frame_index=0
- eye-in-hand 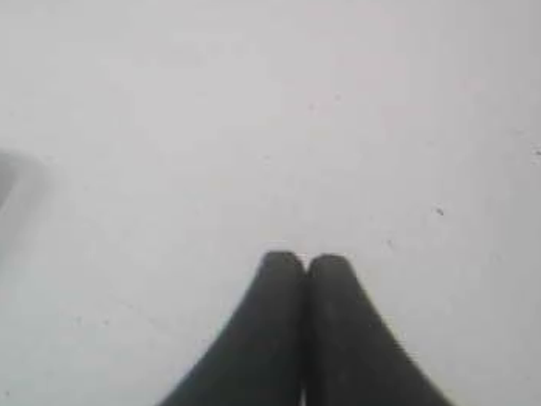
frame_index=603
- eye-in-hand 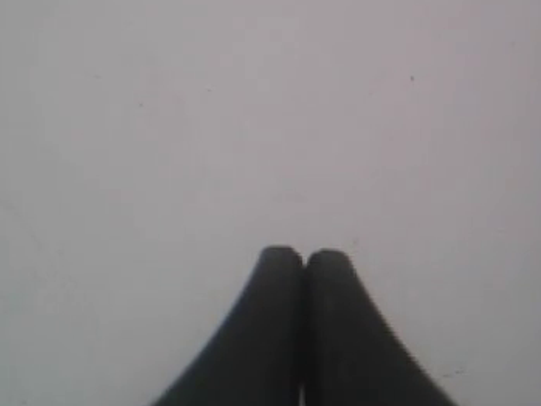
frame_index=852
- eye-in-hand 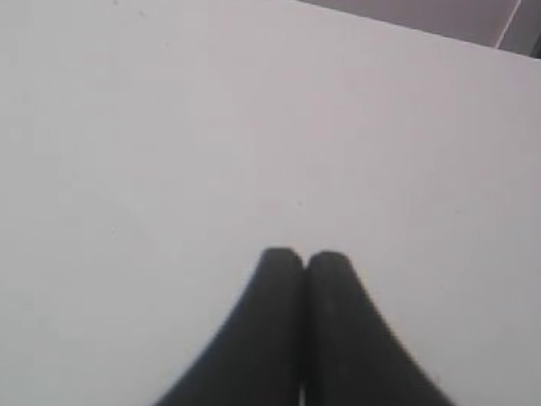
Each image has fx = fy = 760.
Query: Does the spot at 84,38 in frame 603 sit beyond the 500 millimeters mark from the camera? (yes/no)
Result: No.
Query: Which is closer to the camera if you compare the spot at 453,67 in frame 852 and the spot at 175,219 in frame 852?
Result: spot at 175,219 in frame 852
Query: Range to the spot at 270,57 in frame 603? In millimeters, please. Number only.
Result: 344
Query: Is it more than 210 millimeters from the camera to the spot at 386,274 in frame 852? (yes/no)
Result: Yes.
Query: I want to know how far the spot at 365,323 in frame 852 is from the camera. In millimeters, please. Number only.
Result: 96
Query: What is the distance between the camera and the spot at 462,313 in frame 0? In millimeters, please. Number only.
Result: 331
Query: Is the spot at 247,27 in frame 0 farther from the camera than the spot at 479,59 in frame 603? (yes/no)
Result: Yes.
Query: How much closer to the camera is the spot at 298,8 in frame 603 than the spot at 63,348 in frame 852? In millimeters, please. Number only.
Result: 86
